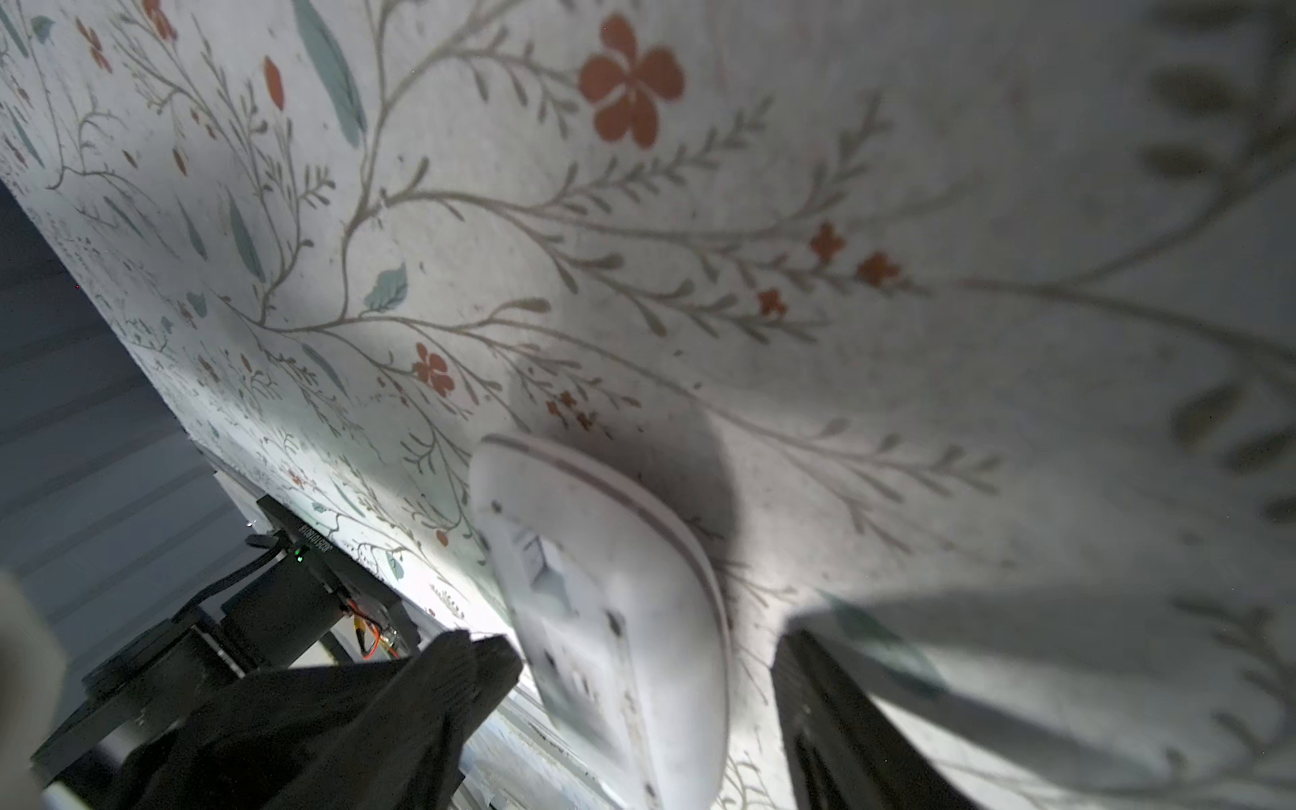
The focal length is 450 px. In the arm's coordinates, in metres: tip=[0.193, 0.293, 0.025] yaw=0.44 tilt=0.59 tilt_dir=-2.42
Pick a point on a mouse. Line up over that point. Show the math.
Mouse: pixel (631, 617)
Going straight down, the gripper lands at: (631, 655)
Error right in the picture ≈ 0.001 m
Error up in the picture ≈ 0.016 m
Picture right, in the arm's axes = (cos(yaw), sin(yaw)) = (cos(0.44), sin(0.44)) = (0.905, 0.426)
Picture up, in the arm's axes = (-sin(yaw), cos(yaw)) = (-0.426, 0.905)
Move = error right × picture right + error up × picture up = 0.001 × (0.905, 0.426) + 0.016 × (-0.426, 0.905) = (-0.006, 0.015) m
New position = tip + move = (0.193, 0.293) + (-0.006, 0.015) = (0.187, 0.308) m
Distance to move = √((-0.006)² + 0.015²) = 0.016 m
Lined up to begin with (within 0.02 m)? 0.016 < 0.02, so yes
